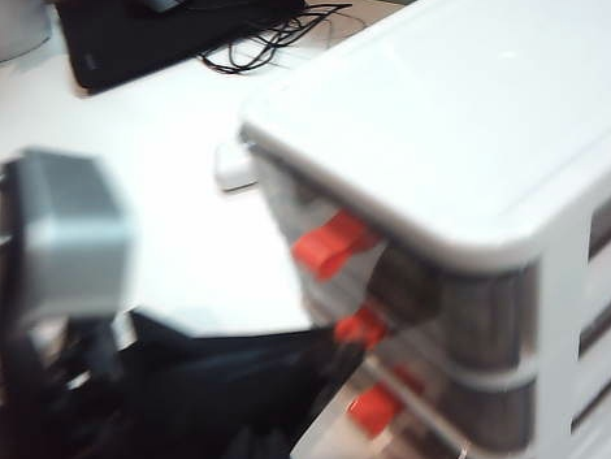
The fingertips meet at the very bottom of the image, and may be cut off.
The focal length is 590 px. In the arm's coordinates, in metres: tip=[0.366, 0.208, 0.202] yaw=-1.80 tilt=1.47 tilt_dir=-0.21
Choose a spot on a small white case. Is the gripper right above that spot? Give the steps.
Small white case: pixel (234, 164)
Going straight down, the gripper lands: below the image
Offset right in the image: about -0.091 m
Offset up in the image: about 0.344 m
Image right, in the arm's axes = (cos(yaw), sin(yaw)) = (cos(-1.80), sin(-1.80)) = (-0.227, -0.974)
Image up, in the arm's axes = (-sin(yaw), cos(yaw)) = (0.974, -0.227)
Move = offset right * image right + offset up * image up = -0.091 * (-0.227, -0.974) + 0.344 * (0.974, -0.227) = (0.356, 0.011) m
Goal = tip + move = (0.366, 0.208) + (0.356, 0.011) = (0.722, 0.219) m
Distance to move = sqrt(0.356^2 + 0.011^2) = 0.356 m
Lined up (within 0.02 m)? 0.356 >= 0.02, so no
